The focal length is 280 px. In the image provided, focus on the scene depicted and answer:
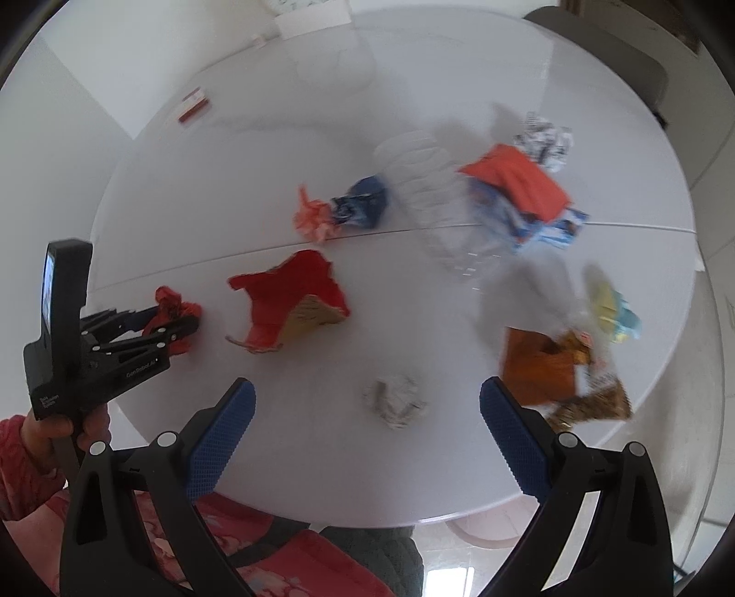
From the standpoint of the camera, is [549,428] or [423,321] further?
[423,321]

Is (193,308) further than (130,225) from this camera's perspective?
No

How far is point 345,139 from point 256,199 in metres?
0.12

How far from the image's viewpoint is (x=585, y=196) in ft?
0.69

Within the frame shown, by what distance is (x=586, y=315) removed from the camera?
0.18 m

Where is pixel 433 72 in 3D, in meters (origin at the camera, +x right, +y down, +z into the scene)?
(0.098, -0.340, 0.308)

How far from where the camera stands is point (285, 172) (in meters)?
0.28

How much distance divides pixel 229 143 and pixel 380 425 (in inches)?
16.30

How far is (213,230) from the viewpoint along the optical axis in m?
0.28

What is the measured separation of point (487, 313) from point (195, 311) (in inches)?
10.25

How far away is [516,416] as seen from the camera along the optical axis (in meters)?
0.08

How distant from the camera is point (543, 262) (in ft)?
0.66

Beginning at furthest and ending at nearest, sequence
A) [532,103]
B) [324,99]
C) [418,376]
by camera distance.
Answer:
1. [324,99]
2. [532,103]
3. [418,376]

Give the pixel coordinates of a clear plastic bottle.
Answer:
[437, 193]

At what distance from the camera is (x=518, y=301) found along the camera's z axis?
0.20m

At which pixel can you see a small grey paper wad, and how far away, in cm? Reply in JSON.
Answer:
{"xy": [395, 400], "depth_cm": 19.6}

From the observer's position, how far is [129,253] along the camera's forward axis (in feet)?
1.04

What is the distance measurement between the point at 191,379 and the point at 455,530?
1.391 feet

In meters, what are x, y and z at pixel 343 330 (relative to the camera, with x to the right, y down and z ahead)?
(-0.018, 0.022, 0.218)

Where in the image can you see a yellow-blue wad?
(613, 308)
